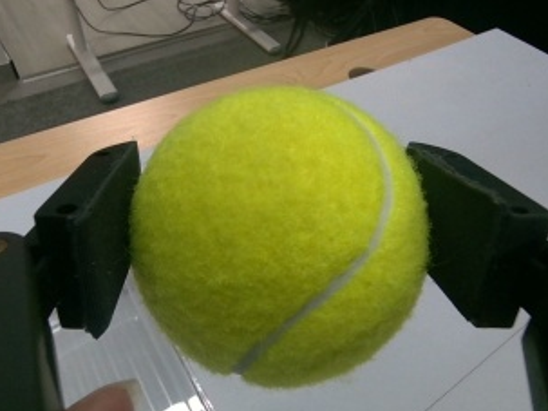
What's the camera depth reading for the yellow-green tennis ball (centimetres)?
7.7 cm

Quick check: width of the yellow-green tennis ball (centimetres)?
6.8 cm

